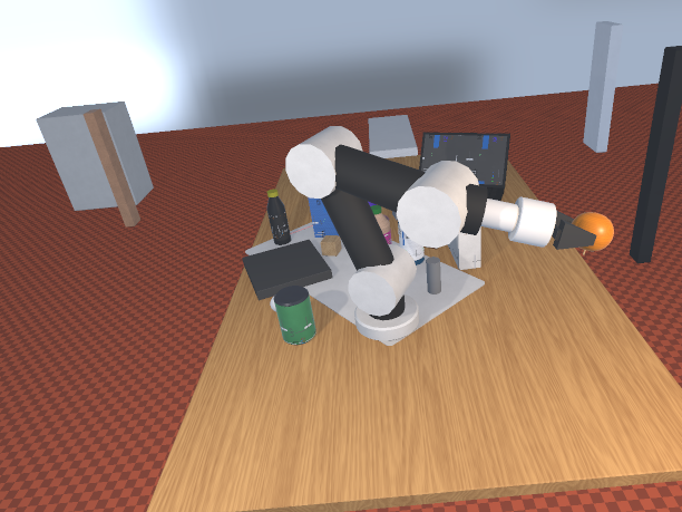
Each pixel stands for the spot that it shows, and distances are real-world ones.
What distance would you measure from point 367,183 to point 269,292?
19.77 inches

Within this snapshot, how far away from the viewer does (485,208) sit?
2.594 feet

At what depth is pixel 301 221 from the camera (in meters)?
1.659

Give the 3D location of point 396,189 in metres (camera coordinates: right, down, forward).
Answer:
(0.093, -0.113, 0.844)

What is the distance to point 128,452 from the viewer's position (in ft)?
6.059

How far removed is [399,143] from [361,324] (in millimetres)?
1527

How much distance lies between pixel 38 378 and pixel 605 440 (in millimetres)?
2284

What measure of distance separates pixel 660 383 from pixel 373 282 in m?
0.556

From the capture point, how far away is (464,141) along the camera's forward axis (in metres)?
1.726

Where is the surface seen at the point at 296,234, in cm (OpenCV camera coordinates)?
(-13.2, -6.6, 157.3)

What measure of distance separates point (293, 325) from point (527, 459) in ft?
1.718

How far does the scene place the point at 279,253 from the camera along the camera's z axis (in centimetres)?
142.4

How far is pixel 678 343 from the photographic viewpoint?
1.896 meters

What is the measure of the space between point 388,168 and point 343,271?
1.706ft

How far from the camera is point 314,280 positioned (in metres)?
1.308

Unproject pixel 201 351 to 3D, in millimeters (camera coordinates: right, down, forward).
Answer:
(-607, 418, 2285)

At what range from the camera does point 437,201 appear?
2.532 feet

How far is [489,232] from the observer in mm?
1430
